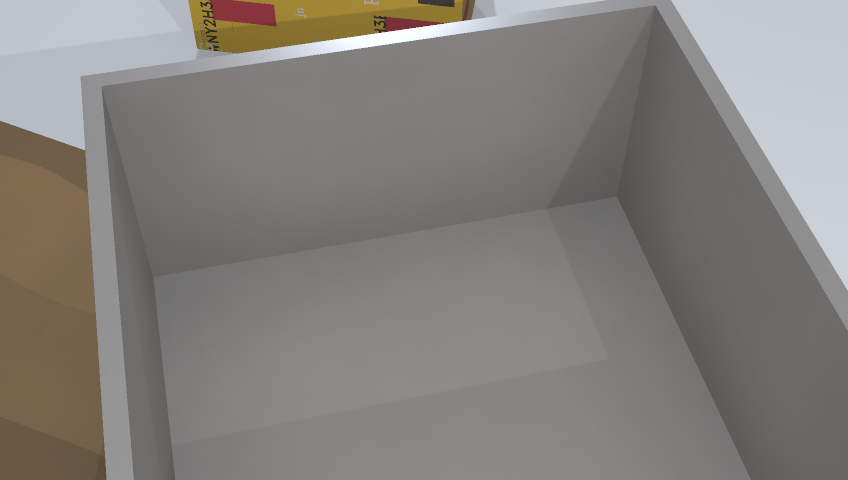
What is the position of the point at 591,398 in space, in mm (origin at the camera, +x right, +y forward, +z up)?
(43, 291, -40)

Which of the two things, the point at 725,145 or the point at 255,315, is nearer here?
the point at 725,145

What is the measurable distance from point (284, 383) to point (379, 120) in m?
0.071

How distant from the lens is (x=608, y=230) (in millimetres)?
328

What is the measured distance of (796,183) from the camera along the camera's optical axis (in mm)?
346

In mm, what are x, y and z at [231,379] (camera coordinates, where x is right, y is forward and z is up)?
(-49, 294, -36)

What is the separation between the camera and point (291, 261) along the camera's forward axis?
1.049 feet

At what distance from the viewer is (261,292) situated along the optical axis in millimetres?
312

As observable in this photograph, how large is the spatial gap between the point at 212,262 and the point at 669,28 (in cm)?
13.7

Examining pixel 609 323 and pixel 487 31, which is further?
pixel 609 323

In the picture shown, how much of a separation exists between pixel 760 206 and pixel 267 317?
132mm

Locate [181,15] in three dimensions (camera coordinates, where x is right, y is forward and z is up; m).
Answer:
(-0.084, 0.395, 0.078)

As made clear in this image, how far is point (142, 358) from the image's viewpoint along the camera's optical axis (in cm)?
24.8

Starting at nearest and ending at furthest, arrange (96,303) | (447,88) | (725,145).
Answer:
(96,303) < (725,145) < (447,88)

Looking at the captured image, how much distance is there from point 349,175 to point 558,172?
61mm

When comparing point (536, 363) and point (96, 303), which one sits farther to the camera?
point (536, 363)

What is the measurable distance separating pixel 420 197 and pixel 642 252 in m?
0.065

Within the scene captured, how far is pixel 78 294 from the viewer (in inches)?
12.41

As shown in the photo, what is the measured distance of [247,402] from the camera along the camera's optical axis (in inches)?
11.39

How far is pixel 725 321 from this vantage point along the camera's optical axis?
10.83 inches

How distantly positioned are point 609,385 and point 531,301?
33 mm

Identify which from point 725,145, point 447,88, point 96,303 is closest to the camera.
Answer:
point 96,303

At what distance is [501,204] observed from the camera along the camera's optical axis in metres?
0.327
